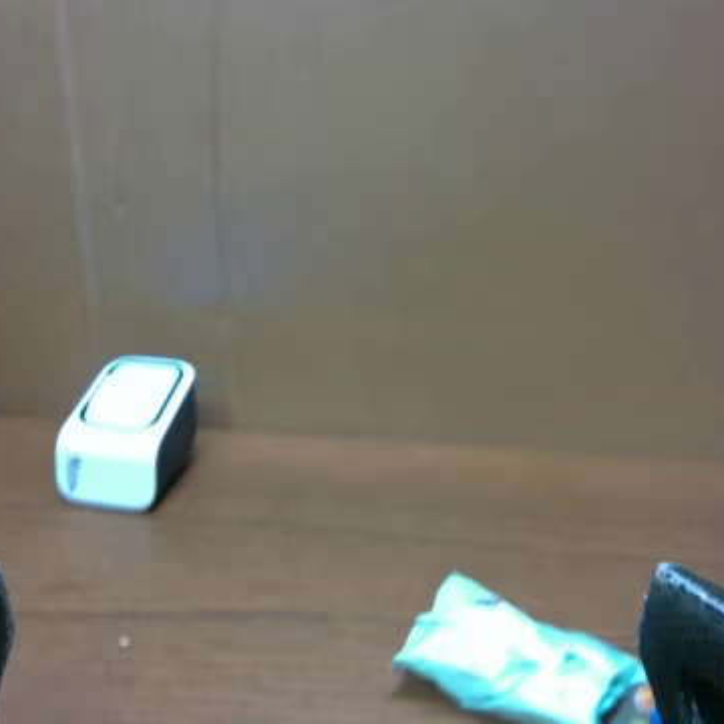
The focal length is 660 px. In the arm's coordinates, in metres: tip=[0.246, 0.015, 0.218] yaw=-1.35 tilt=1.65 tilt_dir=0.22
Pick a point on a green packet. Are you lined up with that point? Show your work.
Green packet: pixel (531, 672)
Going straight down, the gripper lands: below the picture
Gap right in the picture ≈ 0.106 m
Gap up in the picture ≈ 0.177 m
Picture right, in the arm's axes = (cos(yaw), sin(yaw)) = (cos(-1.35), sin(-1.35)) = (0.219, -0.976)
Picture up, in the arm's axes = (-sin(yaw), cos(yaw)) = (0.976, 0.219)
Move = gap right × picture right + gap up × picture up = 0.106 × (0.219, -0.976) + 0.177 × (0.976, 0.219) = (0.196, -0.065) m
Target = tip + move = (0.246, 0.015) + (0.196, -0.065) = (0.442, -0.050) m
Length of the move = √(0.196² + (-0.065)²) = 0.206 m
Lined up (within 0.02 m)? 0.206 ≥ 0.02, so no
